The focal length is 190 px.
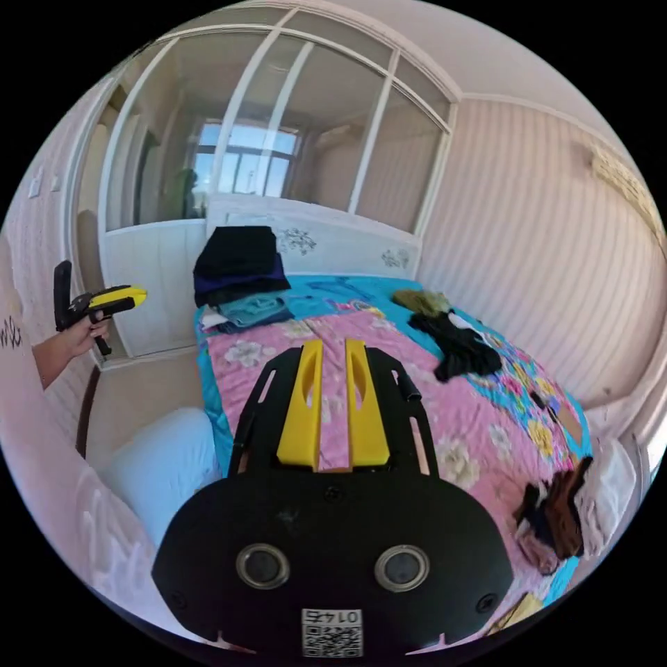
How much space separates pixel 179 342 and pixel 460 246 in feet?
8.063

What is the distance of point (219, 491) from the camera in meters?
0.041

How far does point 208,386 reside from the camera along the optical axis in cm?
52.2

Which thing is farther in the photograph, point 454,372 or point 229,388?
point 454,372

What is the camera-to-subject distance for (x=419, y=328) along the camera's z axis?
1.051 metres

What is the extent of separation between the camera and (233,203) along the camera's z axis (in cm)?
85.3

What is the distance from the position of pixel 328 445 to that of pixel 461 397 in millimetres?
555

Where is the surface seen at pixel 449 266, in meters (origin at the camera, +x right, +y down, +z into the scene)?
(1.061, -0.674, 1.535)

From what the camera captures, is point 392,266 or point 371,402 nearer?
point 371,402

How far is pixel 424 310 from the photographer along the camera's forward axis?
4.040 ft

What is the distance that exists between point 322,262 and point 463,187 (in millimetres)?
1424

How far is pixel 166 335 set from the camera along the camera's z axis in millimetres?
1141

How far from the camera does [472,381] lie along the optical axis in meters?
0.742

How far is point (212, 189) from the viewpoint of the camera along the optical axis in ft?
2.449

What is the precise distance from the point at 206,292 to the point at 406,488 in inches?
30.52

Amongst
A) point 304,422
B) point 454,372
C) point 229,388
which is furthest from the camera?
point 454,372

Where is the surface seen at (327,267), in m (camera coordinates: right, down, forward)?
(-0.051, -0.529, 1.375)

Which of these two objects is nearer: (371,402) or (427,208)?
(371,402)

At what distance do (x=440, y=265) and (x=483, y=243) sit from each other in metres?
0.464

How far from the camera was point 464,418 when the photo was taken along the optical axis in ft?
1.828

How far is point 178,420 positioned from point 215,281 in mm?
482

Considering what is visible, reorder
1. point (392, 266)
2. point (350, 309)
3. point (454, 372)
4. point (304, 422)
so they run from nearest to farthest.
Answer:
1. point (304, 422)
2. point (454, 372)
3. point (350, 309)
4. point (392, 266)

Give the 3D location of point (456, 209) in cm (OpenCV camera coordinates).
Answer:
(106.1, -113.6, 127.6)
